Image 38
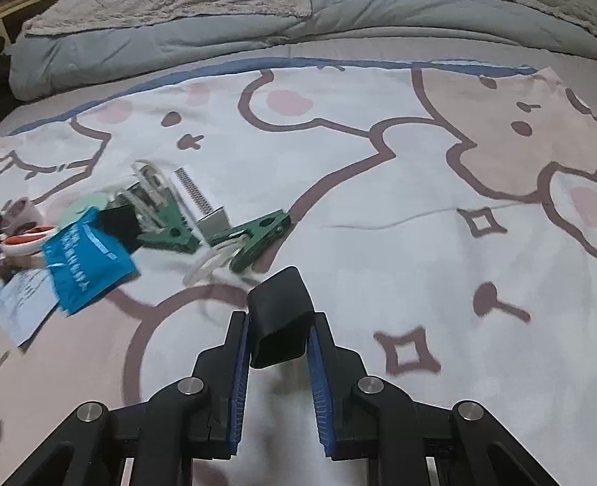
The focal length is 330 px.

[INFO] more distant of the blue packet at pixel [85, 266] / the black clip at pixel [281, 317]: The blue packet.
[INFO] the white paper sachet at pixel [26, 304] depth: 0.18 m.
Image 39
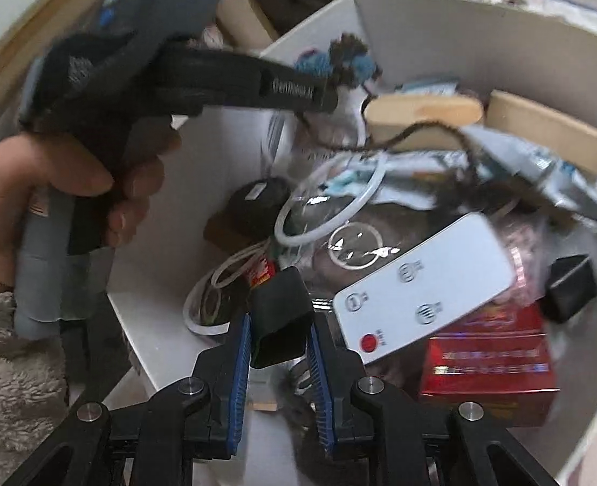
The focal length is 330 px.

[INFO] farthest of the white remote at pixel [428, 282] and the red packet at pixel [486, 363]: The white remote.
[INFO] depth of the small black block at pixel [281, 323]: 0.11 m.
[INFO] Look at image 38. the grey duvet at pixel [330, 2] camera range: 0.52 m.
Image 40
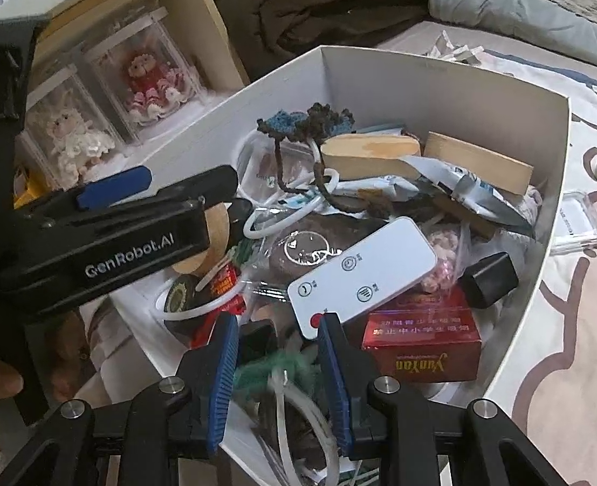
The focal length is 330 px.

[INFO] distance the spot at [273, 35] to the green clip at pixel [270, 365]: 0.47 m.
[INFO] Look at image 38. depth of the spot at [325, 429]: 0.07 m.
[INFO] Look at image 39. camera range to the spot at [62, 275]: 0.12 m.
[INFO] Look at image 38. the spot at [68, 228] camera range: 0.19 m.
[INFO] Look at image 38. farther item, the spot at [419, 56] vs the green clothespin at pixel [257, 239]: The spot at [419, 56].
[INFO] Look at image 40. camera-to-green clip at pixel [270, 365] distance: 0.16 m.
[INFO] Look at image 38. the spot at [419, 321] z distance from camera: 0.15 m.
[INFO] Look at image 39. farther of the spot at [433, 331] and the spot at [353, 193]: The spot at [353, 193].
